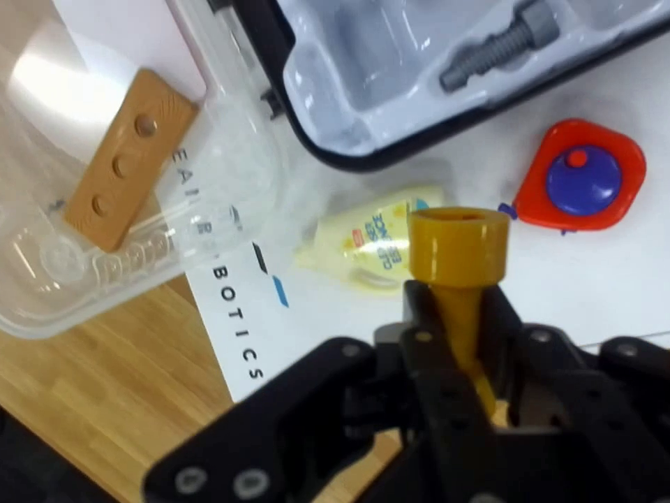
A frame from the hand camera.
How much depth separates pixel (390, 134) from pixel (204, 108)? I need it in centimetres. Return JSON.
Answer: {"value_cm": 7.2}
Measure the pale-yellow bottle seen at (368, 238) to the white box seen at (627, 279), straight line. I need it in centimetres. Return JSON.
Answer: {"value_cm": 15.2}
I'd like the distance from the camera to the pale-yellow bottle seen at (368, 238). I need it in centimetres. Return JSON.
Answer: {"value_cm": 28.7}
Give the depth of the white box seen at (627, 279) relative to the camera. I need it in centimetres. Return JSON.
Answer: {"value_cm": 28.7}
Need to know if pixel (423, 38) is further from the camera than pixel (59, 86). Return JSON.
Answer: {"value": false}
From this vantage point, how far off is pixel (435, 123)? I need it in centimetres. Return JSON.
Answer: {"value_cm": 24.1}
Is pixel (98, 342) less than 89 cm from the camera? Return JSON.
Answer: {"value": true}
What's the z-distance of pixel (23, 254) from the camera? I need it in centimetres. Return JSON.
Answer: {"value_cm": 36.2}
